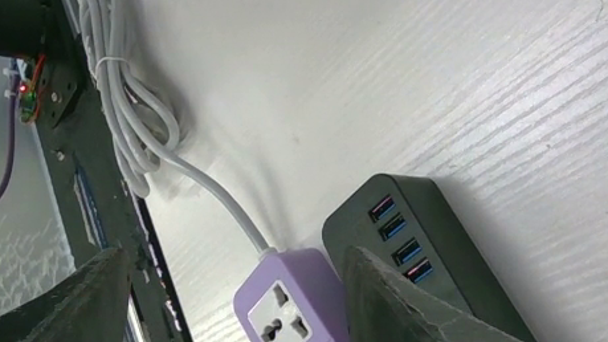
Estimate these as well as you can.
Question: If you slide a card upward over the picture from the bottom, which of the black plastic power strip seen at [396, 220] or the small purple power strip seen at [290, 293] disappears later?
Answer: the black plastic power strip

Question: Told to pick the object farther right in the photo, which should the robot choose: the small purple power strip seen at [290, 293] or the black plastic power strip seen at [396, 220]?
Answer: the black plastic power strip

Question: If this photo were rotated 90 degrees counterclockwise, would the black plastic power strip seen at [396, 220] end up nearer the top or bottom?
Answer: top

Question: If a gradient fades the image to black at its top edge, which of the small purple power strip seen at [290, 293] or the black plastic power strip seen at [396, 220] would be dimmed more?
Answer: the black plastic power strip

